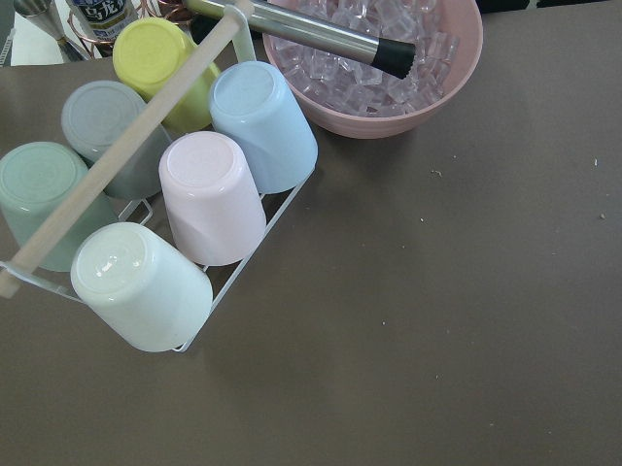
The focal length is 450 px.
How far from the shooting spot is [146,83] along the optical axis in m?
0.325

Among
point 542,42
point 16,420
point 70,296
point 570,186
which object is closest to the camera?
point 70,296

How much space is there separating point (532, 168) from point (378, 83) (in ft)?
0.598

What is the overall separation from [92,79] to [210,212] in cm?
31.5

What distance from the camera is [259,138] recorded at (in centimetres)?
32.2

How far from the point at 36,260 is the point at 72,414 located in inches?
7.89

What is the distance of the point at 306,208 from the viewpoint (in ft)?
1.503

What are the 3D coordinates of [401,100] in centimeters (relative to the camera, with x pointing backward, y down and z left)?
(-44.2, -13.2, -8.8)

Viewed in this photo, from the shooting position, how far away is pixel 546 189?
0.461 meters

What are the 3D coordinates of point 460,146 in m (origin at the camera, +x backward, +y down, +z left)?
(-0.477, -0.095, -0.157)

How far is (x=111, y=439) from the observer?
396 millimetres

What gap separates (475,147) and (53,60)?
54.8 centimetres

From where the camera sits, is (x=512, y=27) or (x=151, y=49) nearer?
(x=151, y=49)

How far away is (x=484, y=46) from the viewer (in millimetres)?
515

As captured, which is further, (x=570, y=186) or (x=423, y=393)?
(x=570, y=186)

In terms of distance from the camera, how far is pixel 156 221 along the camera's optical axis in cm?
45.5

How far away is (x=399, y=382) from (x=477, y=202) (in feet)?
0.638

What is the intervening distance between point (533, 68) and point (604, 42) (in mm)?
96

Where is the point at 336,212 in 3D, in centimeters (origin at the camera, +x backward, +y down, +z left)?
(-45.7, -2.4, -2.6)

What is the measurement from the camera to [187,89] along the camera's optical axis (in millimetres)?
308

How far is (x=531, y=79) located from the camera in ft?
1.641

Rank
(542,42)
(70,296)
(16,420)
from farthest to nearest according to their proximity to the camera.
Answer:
(542,42)
(16,420)
(70,296)

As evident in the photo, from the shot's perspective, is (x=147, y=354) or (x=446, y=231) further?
(x=446, y=231)
